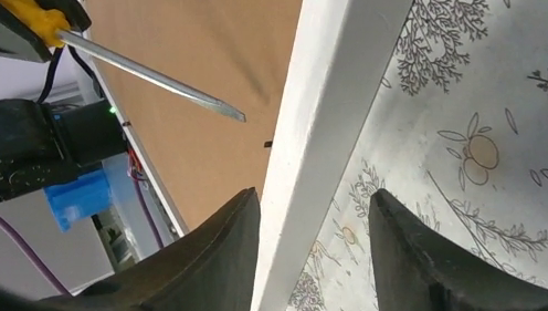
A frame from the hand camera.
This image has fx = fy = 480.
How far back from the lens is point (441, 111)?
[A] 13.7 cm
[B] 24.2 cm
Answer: [A] 13.7 cm
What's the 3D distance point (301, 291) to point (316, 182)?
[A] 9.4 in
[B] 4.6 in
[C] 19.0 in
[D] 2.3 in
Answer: [B] 4.6 in
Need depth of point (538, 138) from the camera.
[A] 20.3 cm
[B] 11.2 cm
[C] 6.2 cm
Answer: [B] 11.2 cm
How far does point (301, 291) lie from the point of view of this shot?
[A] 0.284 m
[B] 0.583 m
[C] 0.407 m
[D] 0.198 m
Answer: [A] 0.284 m
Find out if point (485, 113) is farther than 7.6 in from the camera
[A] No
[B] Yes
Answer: [A] No
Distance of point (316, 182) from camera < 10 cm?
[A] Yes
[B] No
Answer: [B] No
